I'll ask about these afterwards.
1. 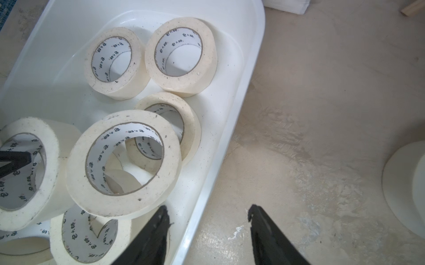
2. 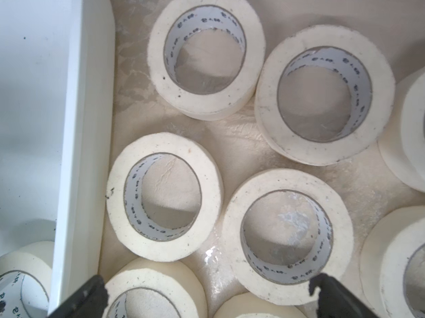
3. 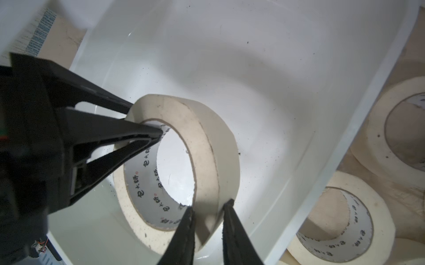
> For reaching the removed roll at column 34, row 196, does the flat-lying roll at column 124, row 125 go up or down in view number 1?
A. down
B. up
A. down
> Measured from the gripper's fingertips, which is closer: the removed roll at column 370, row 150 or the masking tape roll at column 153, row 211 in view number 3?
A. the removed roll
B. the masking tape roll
B. the masking tape roll
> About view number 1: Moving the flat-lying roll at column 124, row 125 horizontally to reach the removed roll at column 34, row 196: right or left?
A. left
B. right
A. left
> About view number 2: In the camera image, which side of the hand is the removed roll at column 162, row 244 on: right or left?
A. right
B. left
B. left
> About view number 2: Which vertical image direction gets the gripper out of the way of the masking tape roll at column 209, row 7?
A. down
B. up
A. down
